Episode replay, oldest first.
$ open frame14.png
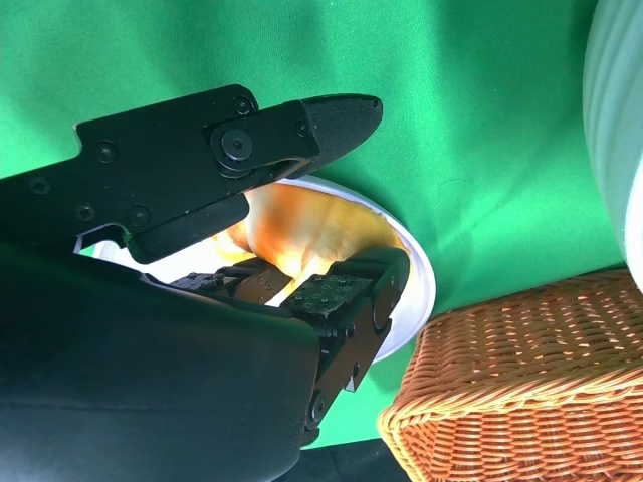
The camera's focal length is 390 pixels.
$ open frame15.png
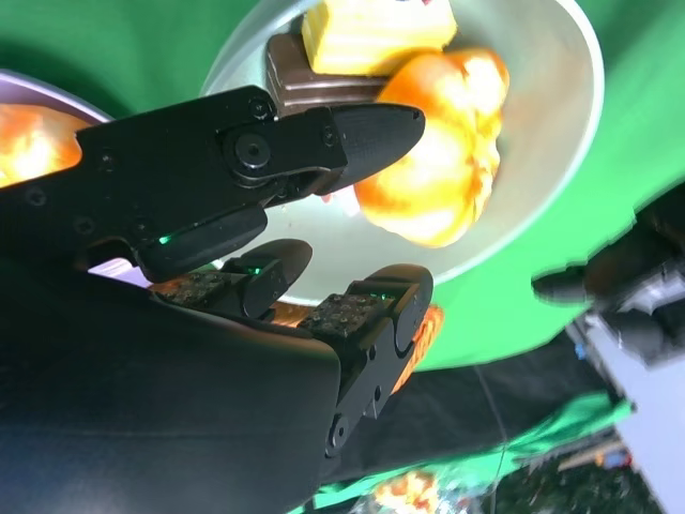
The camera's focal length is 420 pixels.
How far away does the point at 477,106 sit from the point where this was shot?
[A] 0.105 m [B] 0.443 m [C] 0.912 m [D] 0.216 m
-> [D]
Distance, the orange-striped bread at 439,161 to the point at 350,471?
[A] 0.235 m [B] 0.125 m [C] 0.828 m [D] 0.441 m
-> [C]
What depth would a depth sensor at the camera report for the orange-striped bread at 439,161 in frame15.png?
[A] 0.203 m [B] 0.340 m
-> [A]
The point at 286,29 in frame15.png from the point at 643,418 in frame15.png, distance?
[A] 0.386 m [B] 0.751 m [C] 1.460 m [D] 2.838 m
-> [D]
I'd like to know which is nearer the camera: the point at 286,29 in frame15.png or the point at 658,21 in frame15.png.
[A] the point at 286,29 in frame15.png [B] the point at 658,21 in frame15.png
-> [A]
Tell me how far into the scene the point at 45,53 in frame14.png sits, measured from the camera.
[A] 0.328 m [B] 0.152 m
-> [B]
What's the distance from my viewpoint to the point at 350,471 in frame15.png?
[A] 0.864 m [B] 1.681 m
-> [A]
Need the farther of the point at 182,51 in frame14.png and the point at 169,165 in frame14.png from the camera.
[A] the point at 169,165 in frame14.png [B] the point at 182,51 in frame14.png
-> [B]
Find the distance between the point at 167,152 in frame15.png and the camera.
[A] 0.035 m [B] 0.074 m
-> [B]
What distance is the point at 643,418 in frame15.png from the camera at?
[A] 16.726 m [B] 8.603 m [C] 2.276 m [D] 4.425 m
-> [C]
